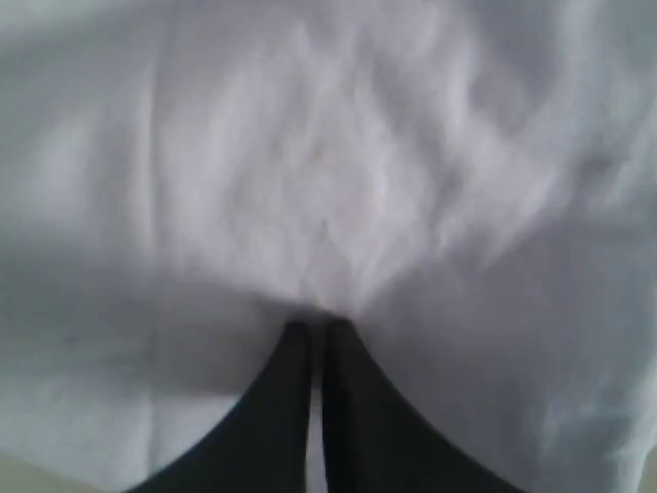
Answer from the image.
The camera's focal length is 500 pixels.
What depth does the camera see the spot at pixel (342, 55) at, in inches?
3.9

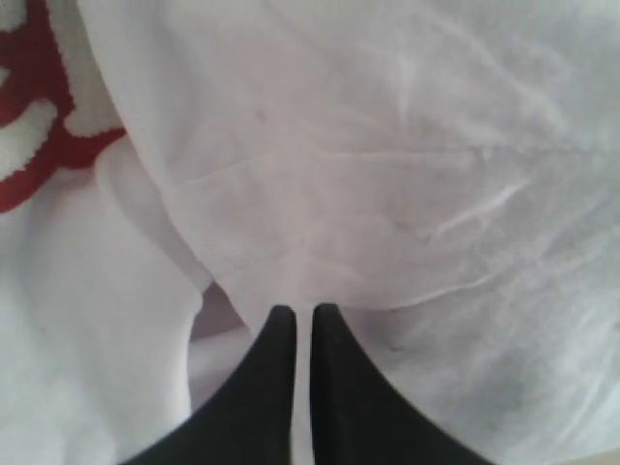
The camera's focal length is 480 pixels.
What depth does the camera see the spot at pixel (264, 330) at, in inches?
3.9

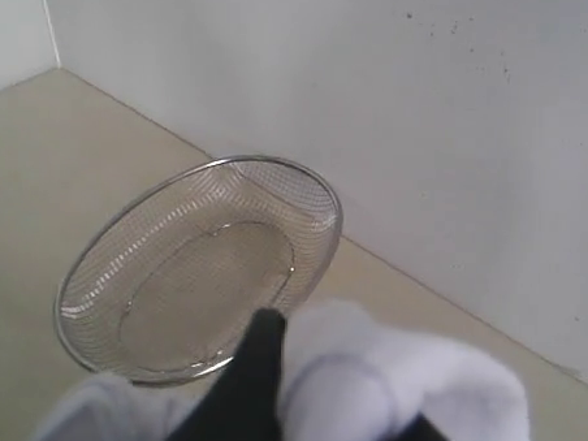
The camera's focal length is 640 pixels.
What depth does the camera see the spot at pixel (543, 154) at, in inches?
19.5

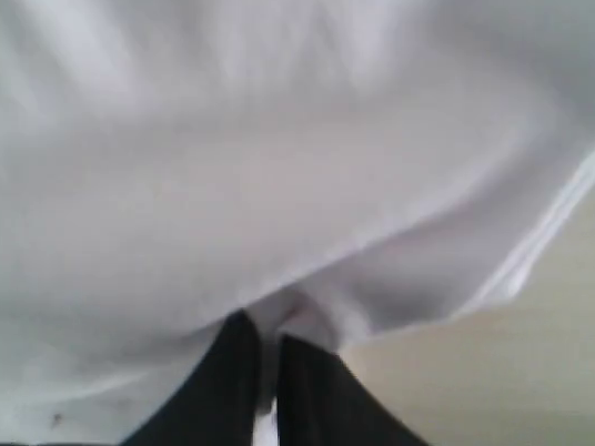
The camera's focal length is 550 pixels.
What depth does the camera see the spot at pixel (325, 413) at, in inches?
3.0

